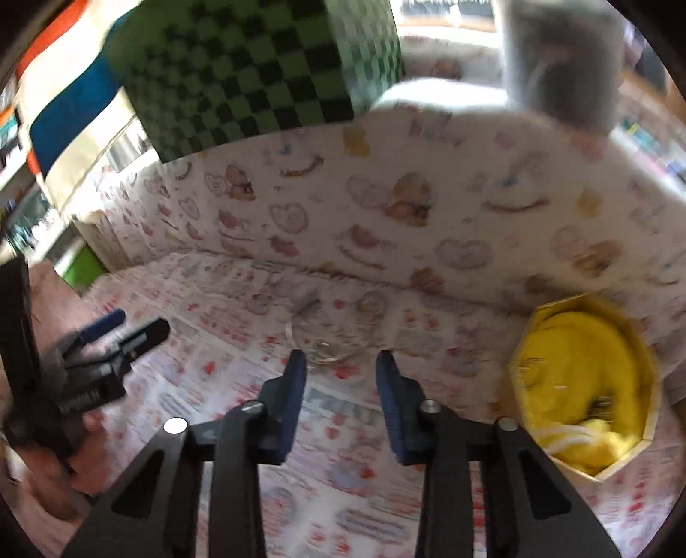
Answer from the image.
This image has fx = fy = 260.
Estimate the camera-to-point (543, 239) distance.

roughly 120 millimetres

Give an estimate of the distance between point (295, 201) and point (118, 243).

roughly 476 millimetres

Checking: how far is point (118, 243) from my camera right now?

roughly 393 millimetres

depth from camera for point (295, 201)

roughly 182 millimetres

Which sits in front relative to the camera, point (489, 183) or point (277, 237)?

point (489, 183)

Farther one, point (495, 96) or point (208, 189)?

point (208, 189)

